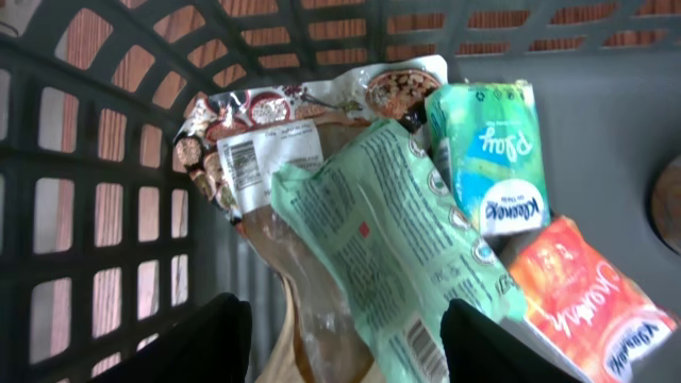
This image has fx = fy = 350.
| larger camera distance point (618, 68) or point (216, 26) | point (618, 68) |
| larger camera distance point (634, 276) or point (662, 323) | point (634, 276) |
| point (563, 344) range from camera (centimetres) | 16 |
| depth reading for point (388, 247) (centimetres) | 14 |
| viewer distance to point (126, 175) (centimetres) | 15 |
